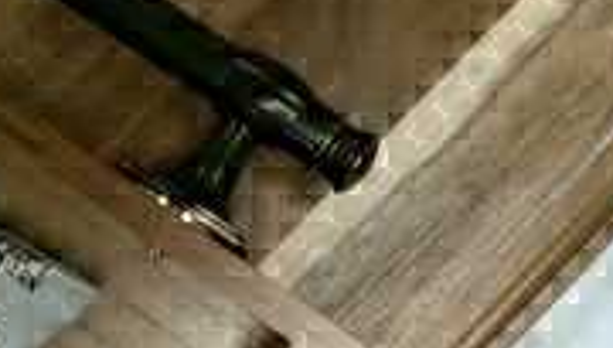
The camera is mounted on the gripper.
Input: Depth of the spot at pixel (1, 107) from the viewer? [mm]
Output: Estimated at 328 millimetres.
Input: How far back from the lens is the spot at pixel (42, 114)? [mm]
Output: Its depth is about 422 millimetres.
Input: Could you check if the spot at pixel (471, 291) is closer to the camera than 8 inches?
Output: no
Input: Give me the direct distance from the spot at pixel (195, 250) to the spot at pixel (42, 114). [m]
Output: roughly 0.134 metres
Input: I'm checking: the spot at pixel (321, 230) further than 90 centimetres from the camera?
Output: no
